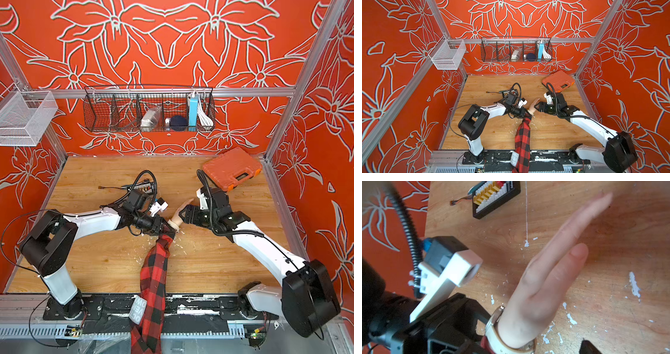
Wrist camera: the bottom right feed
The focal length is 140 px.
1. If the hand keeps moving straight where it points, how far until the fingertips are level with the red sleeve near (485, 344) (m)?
0.034 m
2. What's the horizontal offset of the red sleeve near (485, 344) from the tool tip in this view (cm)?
4.3 cm to the left
